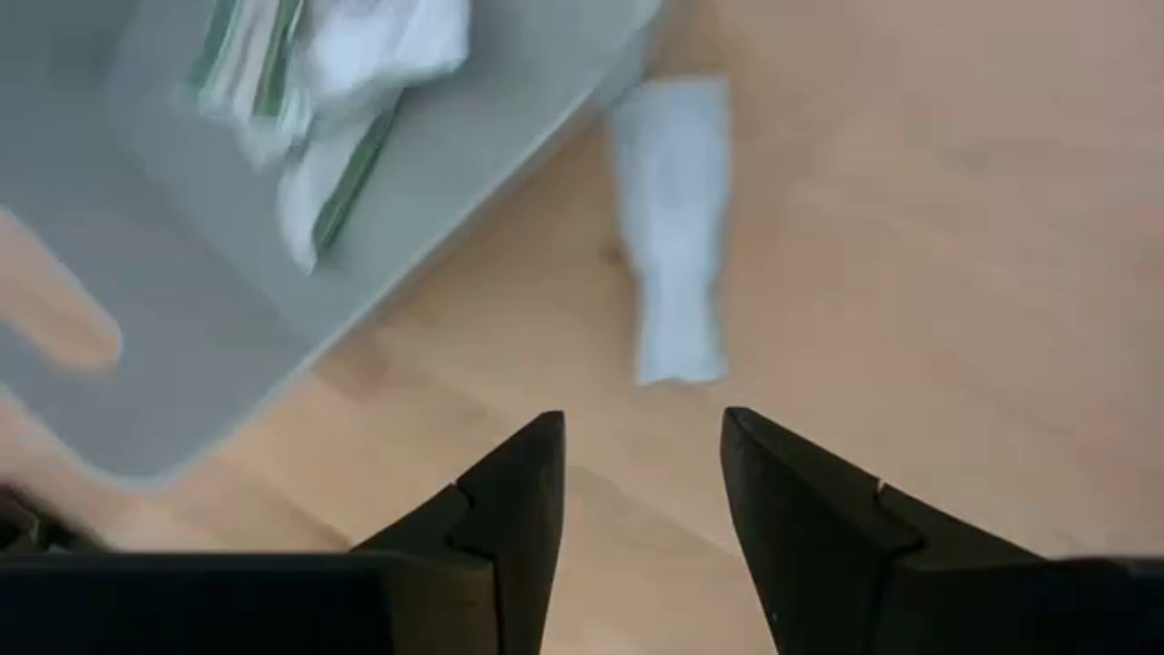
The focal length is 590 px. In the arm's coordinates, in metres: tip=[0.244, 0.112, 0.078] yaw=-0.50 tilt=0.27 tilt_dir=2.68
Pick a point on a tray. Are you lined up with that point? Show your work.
Tray: at (220, 310)
Going straight down, the gripper lands at: (687, 303)
Error right in the picture ≈ -0.156 m
Error up in the picture ≈ -0.009 m
Picture right, in the arm's axes = (cos(yaw), sin(yaw)) = (cos(-0.50), sin(-0.50)) = (0.878, -0.479)
Picture up, in the arm's axes = (-sin(yaw), cos(yaw)) = (0.479, 0.878)
Move = error right × picture right + error up × picture up = -0.156 × (0.878, -0.479) + (-0.009) × (0.479, 0.878) = (-0.141, 0.067) m
Goal = tip + move = (0.244, 0.112) + (-0.141, 0.067) = (0.103, 0.179) m
Distance to move = √((-0.141)² + 0.067²) = 0.156 m
Lined up (within 0.02 m)? 0.156 ≥ 0.02, so no
